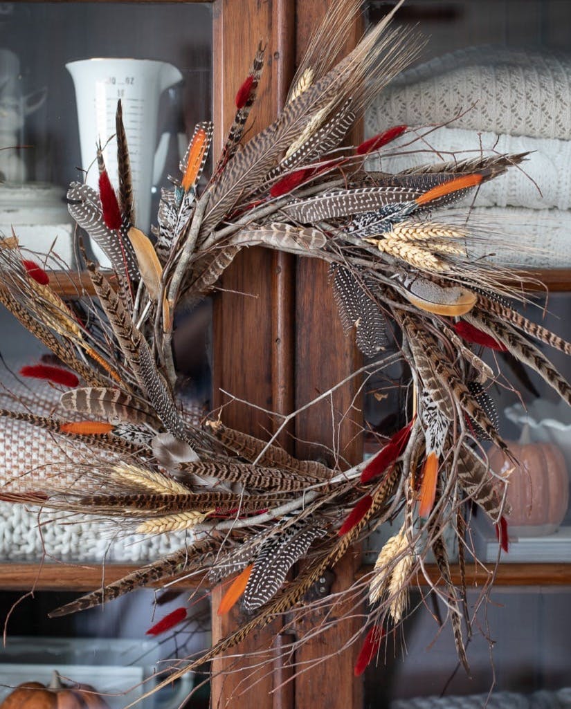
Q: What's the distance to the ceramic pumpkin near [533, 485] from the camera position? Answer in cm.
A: 125.4cm.
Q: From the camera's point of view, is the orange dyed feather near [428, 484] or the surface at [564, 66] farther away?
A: The surface at [564, 66].
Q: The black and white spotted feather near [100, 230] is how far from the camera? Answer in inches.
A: 45.2in.
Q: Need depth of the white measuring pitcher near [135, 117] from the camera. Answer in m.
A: 1.214m.
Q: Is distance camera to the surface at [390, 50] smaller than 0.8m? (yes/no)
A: No.
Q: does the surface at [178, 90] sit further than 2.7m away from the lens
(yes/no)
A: No.
